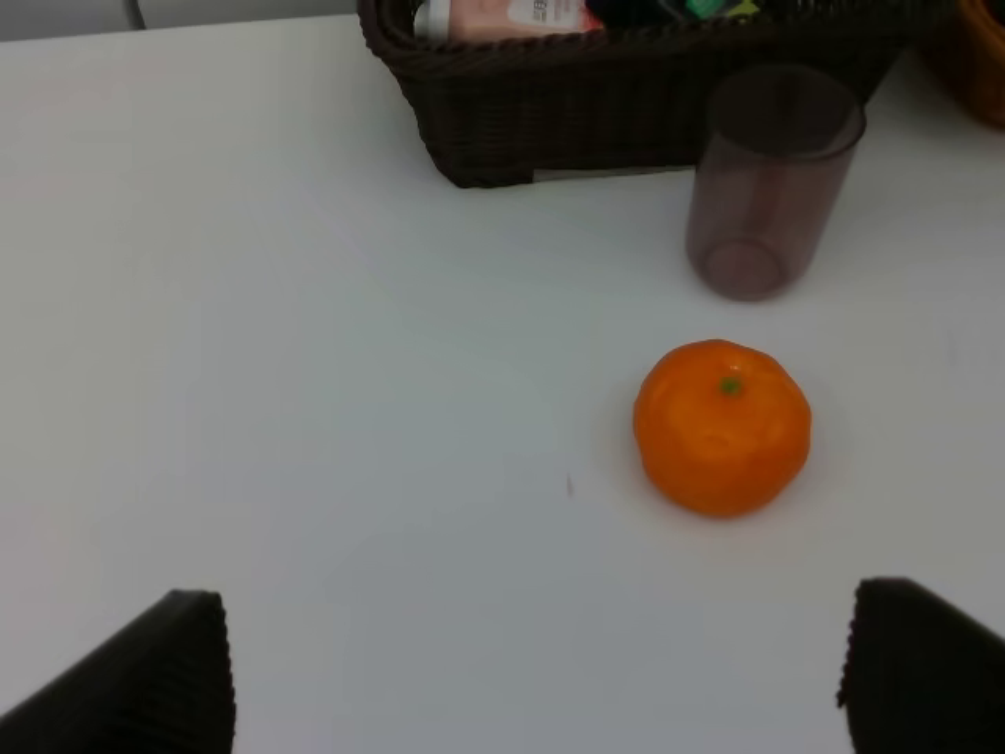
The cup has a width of 66 mm.
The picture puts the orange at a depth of 392 mm.
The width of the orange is 75 mm.
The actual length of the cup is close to 116 mm.
